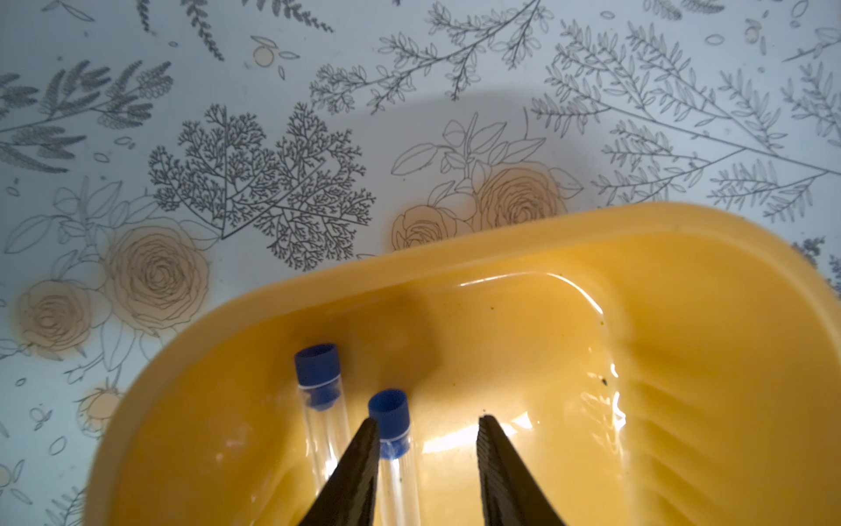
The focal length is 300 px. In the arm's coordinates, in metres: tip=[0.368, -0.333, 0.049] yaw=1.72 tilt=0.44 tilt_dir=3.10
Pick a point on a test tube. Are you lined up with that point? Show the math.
Test tube: at (316, 360)
Going straight down, the gripper lands at: (419, 388)
Offset right in the picture ≈ -0.039 m
Offset up in the picture ≈ 0.015 m
Picture right, in the arm's axes = (cos(yaw), sin(yaw)) = (cos(1.72), sin(1.72)) = (-0.149, 0.989)
Picture up, in the arm's axes = (-sin(yaw), cos(yaw)) = (-0.989, -0.149)
Move = offset right · picture right + offset up · picture up = -0.039 · (-0.149, 0.989) + 0.015 · (-0.989, -0.149) = (-0.009, -0.041) m
Goal = tip + move = (0.368, -0.333) + (-0.009, -0.041) = (0.359, -0.374) m
Distance to move = √((-0.009)² + (-0.041)²) = 0.042 m
Lined up (within 0.02 m)? 0.042 ≥ 0.02, so no
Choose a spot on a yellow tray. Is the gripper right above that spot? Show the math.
Yellow tray: at (637, 331)
Going straight down, the gripper lands at: (419, 388)
Offset right in the picture ≈ 0.083 m
Offset up in the picture ≈ 0.025 m
Picture right, in the arm's axes = (cos(yaw), sin(yaw)) = (cos(1.72), sin(1.72)) = (-0.149, 0.989)
Picture up, in the arm's axes = (-sin(yaw), cos(yaw)) = (-0.989, -0.149)
Move = offset right · picture right + offset up · picture up = 0.083 · (-0.149, 0.989) + 0.025 · (-0.989, -0.149) = (-0.037, 0.078) m
Goal = tip + move = (0.368, -0.333) + (-0.037, 0.078) = (0.331, -0.255) m
Distance to move = √((-0.037)² + 0.078²) = 0.086 m
Lined up (within 0.02 m)? 0.086 ≥ 0.02, so no
